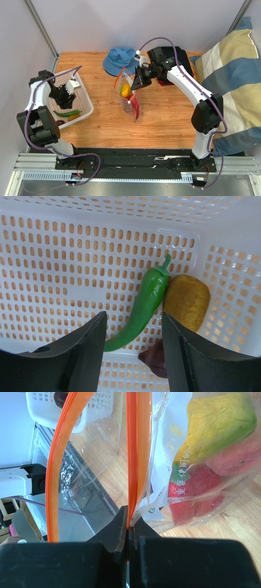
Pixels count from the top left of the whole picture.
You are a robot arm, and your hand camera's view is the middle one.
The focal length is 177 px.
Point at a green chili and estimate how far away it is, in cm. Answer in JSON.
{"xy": [145, 308], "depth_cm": 21.1}
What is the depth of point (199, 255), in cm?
21.5
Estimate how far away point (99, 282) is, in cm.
23.0
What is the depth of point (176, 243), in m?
0.214
